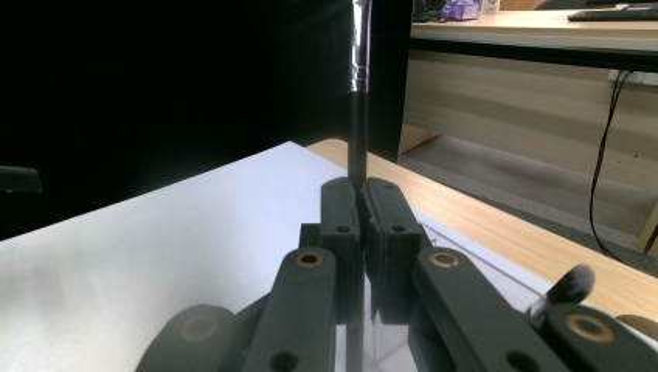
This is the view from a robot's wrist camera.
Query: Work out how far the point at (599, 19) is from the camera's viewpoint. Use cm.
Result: 109.4
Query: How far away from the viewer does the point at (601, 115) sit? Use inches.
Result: 44.1
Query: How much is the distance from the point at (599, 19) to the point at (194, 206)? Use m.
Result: 1.365
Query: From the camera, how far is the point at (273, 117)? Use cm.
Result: 95.4
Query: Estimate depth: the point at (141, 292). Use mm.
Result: 345
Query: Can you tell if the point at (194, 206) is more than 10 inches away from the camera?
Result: Yes.
